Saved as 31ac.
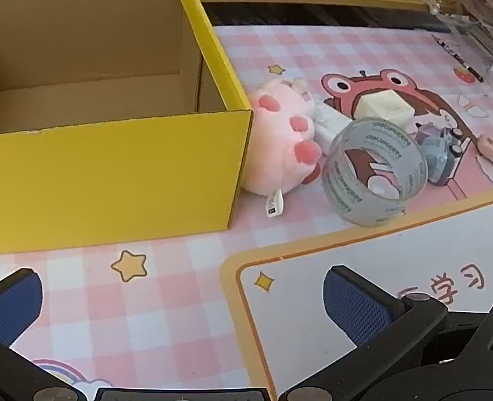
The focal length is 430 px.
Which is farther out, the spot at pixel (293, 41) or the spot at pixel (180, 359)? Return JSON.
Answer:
{"estimate": "spot at pixel (293, 41)"}
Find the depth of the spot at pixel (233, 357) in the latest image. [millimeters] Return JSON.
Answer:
{"estimate_mm": 275}
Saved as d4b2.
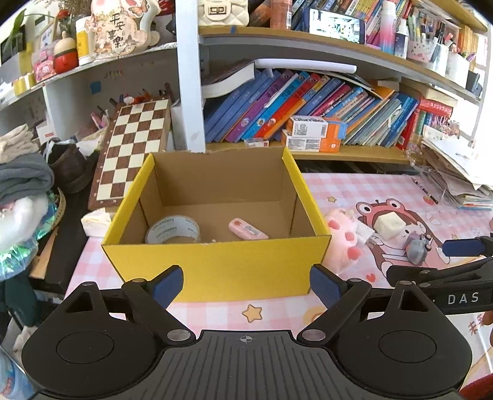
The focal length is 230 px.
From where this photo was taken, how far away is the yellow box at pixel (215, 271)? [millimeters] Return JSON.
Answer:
{"estimate_mm": 241}
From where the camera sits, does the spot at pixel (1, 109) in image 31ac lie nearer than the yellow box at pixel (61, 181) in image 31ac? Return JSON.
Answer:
{"estimate": false}
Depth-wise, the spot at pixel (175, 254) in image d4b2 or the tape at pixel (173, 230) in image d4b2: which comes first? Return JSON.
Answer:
{"estimate": "spot at pixel (175, 254) in image d4b2"}
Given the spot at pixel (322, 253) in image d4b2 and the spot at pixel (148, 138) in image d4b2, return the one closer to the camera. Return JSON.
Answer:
{"estimate": "spot at pixel (322, 253) in image d4b2"}
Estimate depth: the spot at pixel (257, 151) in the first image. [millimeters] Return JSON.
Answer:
{"estimate_mm": 322}
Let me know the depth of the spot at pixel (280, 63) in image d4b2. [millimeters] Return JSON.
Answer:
{"estimate_mm": 367}
